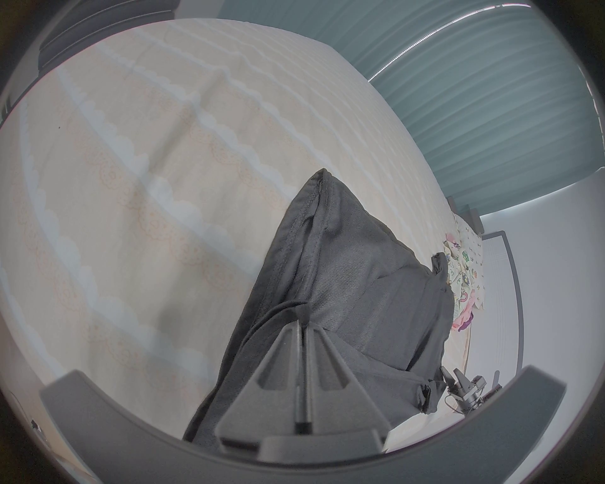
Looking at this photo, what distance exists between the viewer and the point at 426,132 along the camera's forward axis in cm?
98.7

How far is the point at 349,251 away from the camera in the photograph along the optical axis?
155 mm

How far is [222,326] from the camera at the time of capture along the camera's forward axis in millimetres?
94

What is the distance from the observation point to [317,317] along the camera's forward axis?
119 mm

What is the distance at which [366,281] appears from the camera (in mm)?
154

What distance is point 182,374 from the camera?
0.229 ft

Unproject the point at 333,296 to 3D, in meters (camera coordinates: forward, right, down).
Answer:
(0.132, 0.026, 0.045)

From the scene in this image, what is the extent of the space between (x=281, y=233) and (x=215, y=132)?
0.359 feet

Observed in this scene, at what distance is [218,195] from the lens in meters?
0.11

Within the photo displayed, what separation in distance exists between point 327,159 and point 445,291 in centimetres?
49.6

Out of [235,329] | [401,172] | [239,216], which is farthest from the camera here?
[401,172]

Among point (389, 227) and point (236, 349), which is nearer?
point (236, 349)

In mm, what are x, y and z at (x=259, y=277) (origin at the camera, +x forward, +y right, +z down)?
(113, -30, 25)

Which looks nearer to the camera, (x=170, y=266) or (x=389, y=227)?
(x=170, y=266)

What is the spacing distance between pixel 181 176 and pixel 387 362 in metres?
0.30

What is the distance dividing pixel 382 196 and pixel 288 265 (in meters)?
0.22

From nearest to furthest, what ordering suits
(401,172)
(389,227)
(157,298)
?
(157,298) → (389,227) → (401,172)

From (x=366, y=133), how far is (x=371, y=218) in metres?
0.25

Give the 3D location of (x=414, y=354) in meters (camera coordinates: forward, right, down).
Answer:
(0.215, 0.196, 0.195)

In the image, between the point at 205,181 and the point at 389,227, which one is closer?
the point at 205,181

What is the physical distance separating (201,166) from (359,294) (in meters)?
0.17

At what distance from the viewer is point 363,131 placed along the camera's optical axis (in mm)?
300

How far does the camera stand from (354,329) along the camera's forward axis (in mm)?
150
